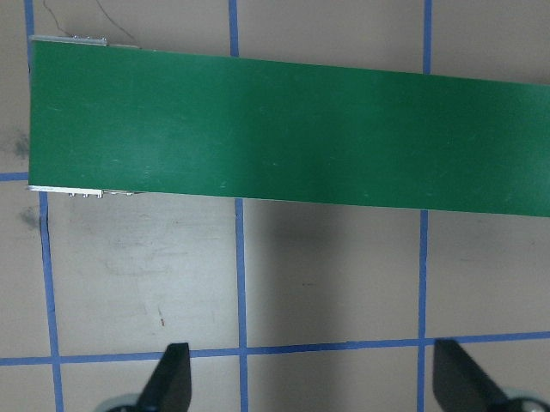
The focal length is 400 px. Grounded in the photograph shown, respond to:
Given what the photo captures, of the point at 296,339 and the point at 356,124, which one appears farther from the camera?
the point at 296,339

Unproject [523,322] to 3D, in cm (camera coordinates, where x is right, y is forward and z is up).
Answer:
(34.0, 54.9, -16.3)

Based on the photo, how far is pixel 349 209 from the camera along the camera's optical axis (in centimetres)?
51.9

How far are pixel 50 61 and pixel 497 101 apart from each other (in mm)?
490

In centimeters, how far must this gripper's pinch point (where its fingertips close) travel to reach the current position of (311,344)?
39.5

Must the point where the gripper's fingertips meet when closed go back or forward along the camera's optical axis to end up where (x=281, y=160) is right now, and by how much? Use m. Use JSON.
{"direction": "forward", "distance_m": 0.278}

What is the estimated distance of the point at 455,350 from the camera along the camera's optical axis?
13.3cm

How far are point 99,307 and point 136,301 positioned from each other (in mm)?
47

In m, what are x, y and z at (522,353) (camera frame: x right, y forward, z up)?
(0.342, 0.553, -0.207)

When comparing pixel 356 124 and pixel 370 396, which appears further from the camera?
pixel 370 396

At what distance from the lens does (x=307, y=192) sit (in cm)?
44.3

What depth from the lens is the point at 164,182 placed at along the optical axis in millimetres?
431

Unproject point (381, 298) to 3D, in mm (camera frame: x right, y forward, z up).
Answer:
(138, 533, -125)

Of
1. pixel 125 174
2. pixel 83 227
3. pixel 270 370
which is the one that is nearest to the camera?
pixel 125 174

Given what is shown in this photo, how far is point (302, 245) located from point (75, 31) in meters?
0.384

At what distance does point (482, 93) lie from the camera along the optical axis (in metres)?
0.449

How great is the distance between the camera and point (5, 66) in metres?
0.477

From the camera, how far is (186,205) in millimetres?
506

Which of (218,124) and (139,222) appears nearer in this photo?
(218,124)

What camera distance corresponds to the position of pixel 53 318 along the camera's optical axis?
508 millimetres

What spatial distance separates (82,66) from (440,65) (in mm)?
426

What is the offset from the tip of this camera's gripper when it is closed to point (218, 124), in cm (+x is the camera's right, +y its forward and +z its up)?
(-7.7, 27.1, 14.7)

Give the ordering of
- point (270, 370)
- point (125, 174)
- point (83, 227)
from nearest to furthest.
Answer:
point (125, 174), point (83, 227), point (270, 370)

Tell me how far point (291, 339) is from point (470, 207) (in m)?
0.279

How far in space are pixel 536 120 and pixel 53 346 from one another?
65.3 centimetres

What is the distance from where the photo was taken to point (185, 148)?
1.411 ft

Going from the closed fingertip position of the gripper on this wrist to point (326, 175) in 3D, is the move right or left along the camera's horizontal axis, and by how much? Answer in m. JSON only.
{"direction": "right", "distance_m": 0.041}
